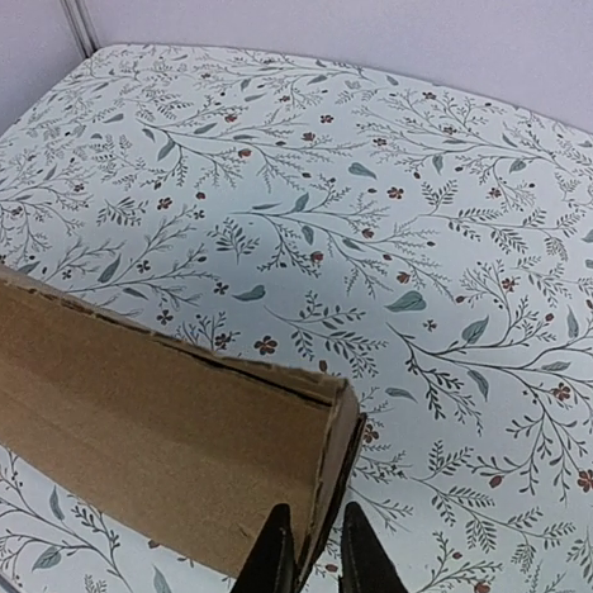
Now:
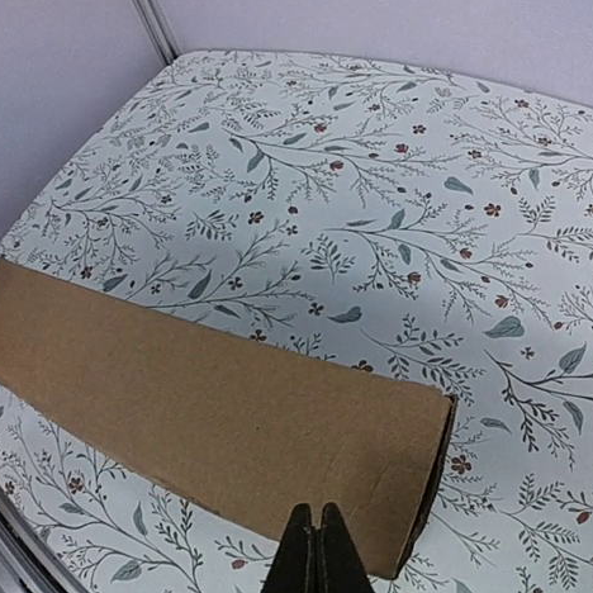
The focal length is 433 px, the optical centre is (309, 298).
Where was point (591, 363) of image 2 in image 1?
[494, 333]
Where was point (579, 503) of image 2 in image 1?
[491, 467]
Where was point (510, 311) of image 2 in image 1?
[411, 286]
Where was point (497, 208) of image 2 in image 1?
[399, 191]
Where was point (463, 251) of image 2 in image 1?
[365, 231]
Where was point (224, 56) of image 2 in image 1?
[143, 49]
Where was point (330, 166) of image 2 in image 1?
[238, 154]
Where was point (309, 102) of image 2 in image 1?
[222, 93]
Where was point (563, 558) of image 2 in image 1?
[479, 521]
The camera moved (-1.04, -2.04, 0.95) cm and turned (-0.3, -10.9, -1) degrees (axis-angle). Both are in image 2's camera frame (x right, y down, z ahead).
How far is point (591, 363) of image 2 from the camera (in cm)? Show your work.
Match in image 1: (494, 333)
Lens distortion: too large to triangulate
Estimated depth ≈ 29.0 cm
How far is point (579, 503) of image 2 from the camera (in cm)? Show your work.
Match in image 1: (491, 467)
Lens distortion: too large to triangulate
Estimated depth ≈ 24.1 cm
